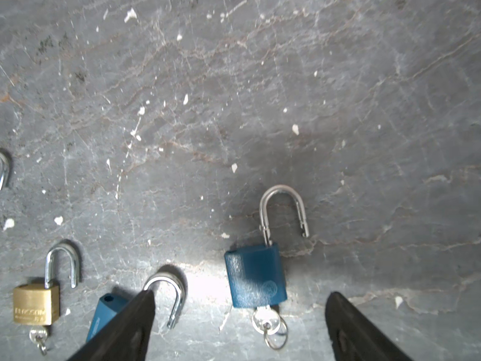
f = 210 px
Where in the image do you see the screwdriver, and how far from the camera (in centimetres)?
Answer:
Screwdriver not visible.
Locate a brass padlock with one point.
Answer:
(36,304)
